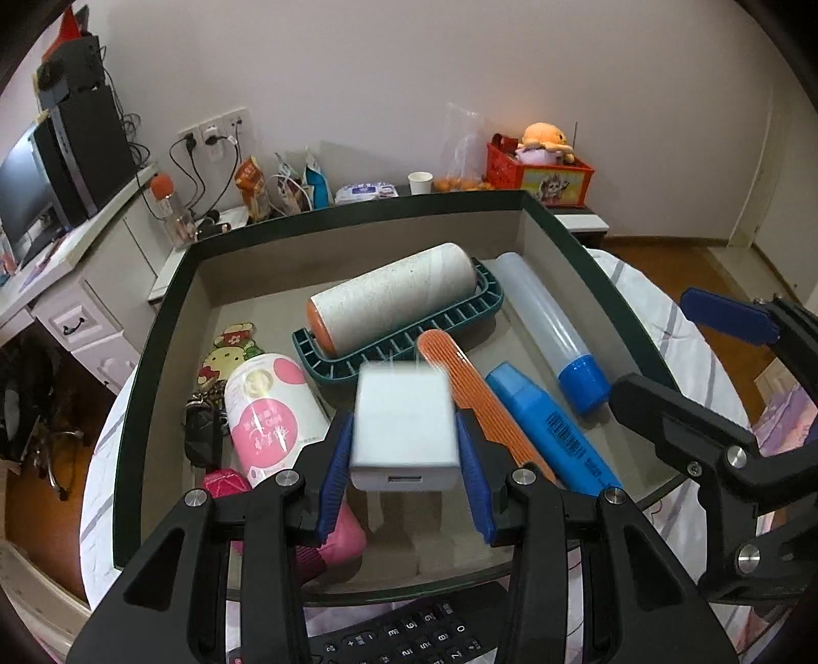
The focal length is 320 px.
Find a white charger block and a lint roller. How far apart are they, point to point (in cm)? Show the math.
White charger block: pixel (404, 434), depth ~ 9.7 cm
Lint roller: pixel (347, 316), depth ~ 16.5 cm
Offset in the image plane ~ 5.1 cm
Depth offset = 16.5 - 9.7 = 6.8 cm
Straight-line distance = sqrt(offset in the image plane**2 + depth offset**2) = sqrt(5.1**2 + 6.8**2) = 8.5 cm
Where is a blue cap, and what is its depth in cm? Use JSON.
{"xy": [586, 388], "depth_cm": 15.0}
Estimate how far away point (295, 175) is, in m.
0.796
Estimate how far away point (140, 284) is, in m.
0.652
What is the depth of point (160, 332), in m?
0.156
